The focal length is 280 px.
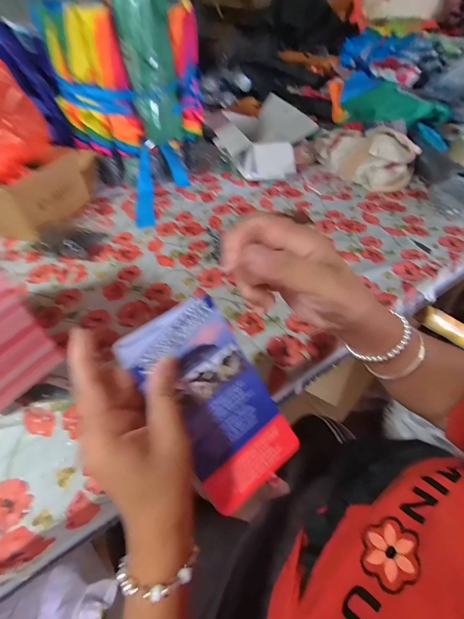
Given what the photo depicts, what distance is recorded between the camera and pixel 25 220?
19.02 inches

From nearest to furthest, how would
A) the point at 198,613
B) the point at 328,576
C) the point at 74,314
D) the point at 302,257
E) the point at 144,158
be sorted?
the point at 302,257
the point at 328,576
the point at 198,613
the point at 74,314
the point at 144,158

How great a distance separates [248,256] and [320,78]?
1012 millimetres

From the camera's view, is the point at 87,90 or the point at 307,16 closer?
the point at 87,90

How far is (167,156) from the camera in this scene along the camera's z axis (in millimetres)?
664

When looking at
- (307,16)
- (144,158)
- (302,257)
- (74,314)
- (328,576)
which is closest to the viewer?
(302,257)

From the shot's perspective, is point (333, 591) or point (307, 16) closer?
point (333, 591)

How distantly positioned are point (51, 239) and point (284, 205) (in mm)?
457

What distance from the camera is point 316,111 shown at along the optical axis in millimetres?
828

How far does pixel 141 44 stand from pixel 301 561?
0.759 meters

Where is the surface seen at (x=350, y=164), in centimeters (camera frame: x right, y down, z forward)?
(28.1, -34.3, 65.2)

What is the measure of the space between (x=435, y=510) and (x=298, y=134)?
2.725ft

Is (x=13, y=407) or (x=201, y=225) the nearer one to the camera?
(x=13, y=407)

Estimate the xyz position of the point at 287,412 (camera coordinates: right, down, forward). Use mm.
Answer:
(172, 316, 849)

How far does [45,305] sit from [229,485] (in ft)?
1.187

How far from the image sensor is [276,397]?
1.220 feet

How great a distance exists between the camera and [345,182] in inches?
25.94

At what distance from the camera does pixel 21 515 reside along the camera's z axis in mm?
240

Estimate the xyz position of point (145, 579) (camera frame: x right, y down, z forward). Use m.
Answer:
(-0.056, 0.175, 0.179)

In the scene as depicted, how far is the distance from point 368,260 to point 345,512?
363 mm

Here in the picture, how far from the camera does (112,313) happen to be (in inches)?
15.55

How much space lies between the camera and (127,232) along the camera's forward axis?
54.1 cm

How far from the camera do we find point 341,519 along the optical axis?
272 millimetres
